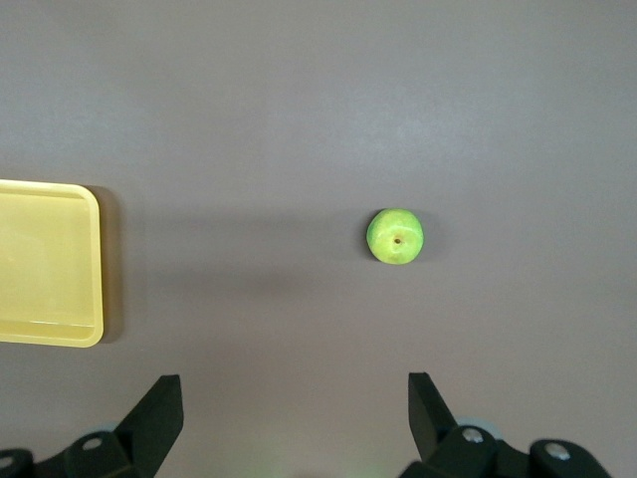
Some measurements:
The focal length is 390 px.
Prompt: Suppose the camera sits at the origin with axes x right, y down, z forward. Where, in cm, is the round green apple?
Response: 10.2, -1.0, 53.3

